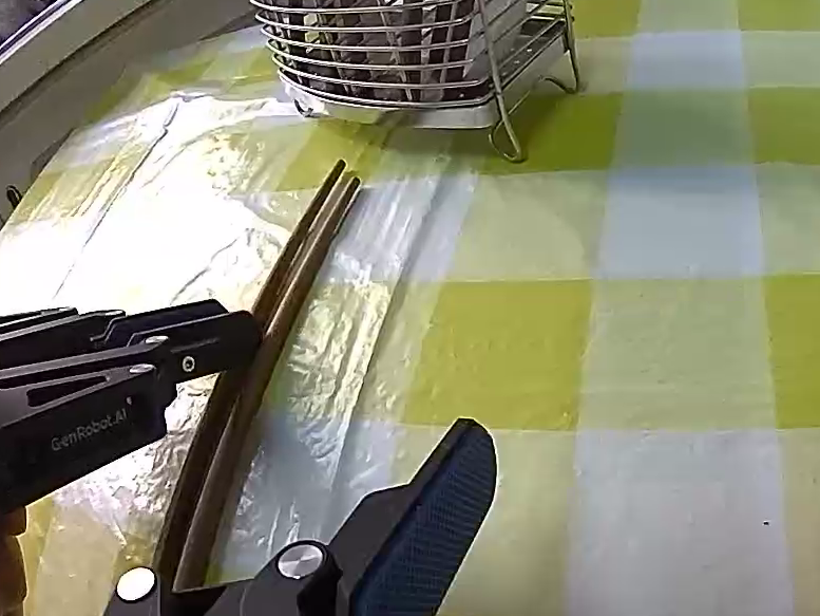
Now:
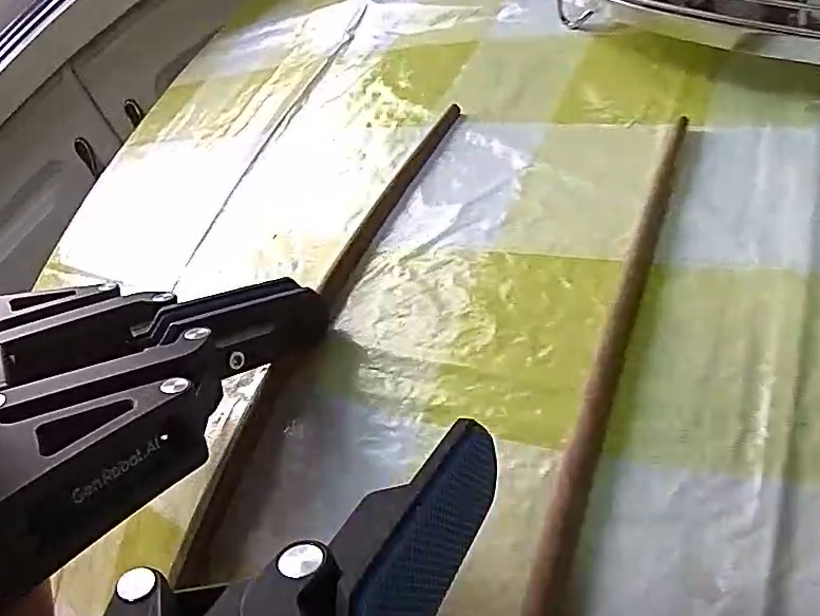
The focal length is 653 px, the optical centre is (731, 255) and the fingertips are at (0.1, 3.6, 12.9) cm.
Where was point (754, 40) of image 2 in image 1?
[395, 116]
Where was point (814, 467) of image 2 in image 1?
[371, 411]
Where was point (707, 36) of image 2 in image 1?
[366, 116]
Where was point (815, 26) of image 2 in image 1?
[425, 100]
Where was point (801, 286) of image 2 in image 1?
[389, 294]
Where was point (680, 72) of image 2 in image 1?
[364, 144]
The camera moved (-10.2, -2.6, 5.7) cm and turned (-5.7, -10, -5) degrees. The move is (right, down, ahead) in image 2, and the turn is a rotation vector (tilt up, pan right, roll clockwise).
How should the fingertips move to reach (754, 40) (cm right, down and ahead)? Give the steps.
Match in image 1: (395, 116)
Lens distortion: too large to triangulate
Estimated depth ~ 20.4 cm
Right of the camera ~ 0.7 cm
Down from the camera ~ -7.0 cm
Offset = (right, down, depth) - fingertips = (0.7, -7.0, 20.4) - (0.1, 3.6, 12.9) = (0.6, -10.6, 7.5) cm
If I closed now, would that point be between the fingertips? no
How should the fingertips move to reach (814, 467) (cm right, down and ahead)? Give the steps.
Match in image 1: (371, 411)
Lens distortion: too large to triangulate
Estimated depth ~ 14.2 cm
Right of the camera ~ 1.9 cm
Down from the camera ~ 4.8 cm
Offset = (right, down, depth) - fingertips = (1.9, 4.8, 14.2) - (0.1, 3.6, 12.9) = (1.8, 1.2, 1.3) cm
If I closed now, would that point be between the fingertips? maybe
